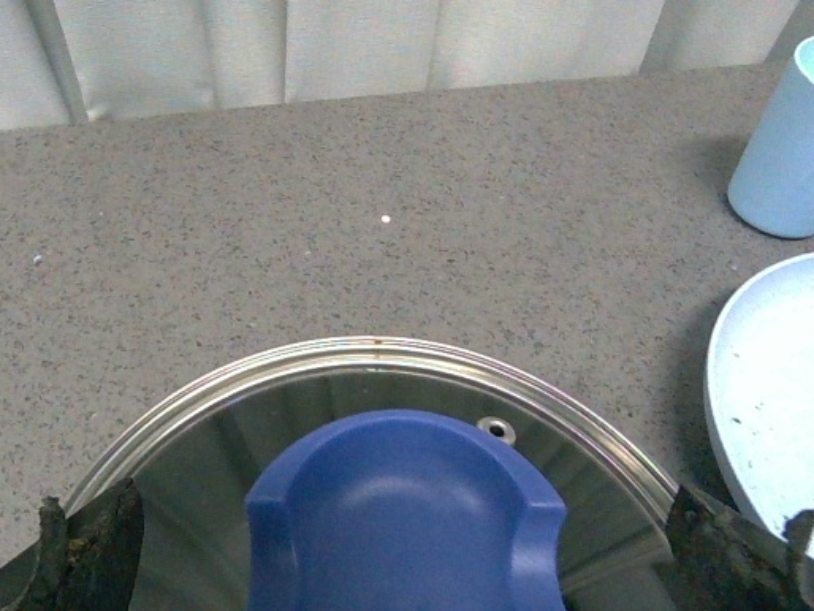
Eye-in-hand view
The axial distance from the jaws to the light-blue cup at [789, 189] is 26.1 centimetres.
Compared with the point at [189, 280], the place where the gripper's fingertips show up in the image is lower.
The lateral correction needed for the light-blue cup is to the right.
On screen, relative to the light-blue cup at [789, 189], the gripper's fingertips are lower.
